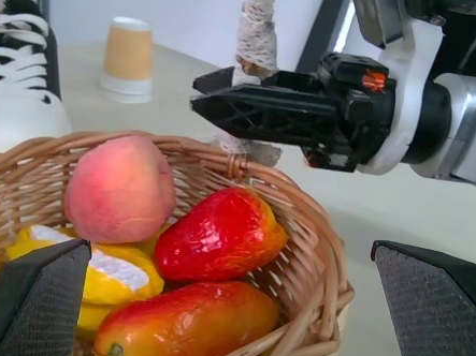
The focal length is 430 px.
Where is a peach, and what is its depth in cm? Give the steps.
Location: (120, 201)
Opposite edges: (67, 189), (174, 189)
Apparent span = 174 - 67 = 107 px
Physical span ~ 5.9 cm
Depth = focal length * physical span / apparent span = 430 * 5.9 / 107 = 23.7 cm
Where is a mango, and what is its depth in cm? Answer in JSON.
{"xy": [187, 327], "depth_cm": 18.8}
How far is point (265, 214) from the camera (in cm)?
22.6
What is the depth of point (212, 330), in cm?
19.1
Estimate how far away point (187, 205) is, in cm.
28.6
